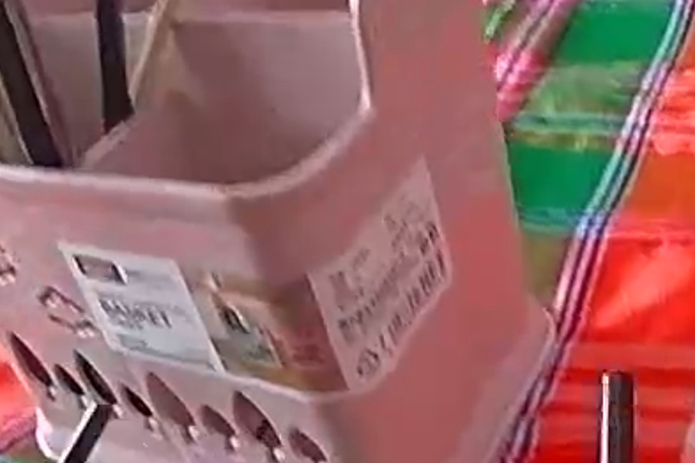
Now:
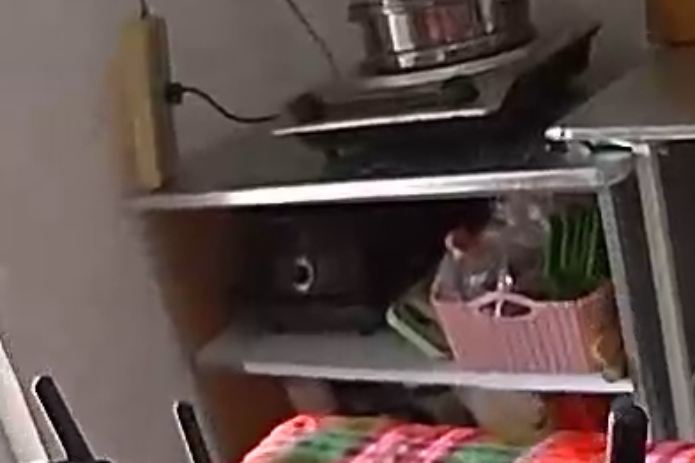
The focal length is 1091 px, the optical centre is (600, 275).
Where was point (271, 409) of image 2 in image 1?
hidden
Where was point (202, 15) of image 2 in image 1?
out of view
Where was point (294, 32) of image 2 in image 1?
out of view
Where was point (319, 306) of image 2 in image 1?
out of view
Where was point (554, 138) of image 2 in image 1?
out of view
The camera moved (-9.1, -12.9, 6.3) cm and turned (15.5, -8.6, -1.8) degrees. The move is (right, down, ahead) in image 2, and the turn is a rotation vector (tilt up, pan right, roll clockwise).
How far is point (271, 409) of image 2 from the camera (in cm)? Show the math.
In image 1: hidden, so can't triangulate
Estimated depth ≈ 162.5 cm
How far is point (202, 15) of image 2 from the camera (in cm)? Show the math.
In image 1: out of view, so can't triangulate
Estimated depth ≈ 150.7 cm
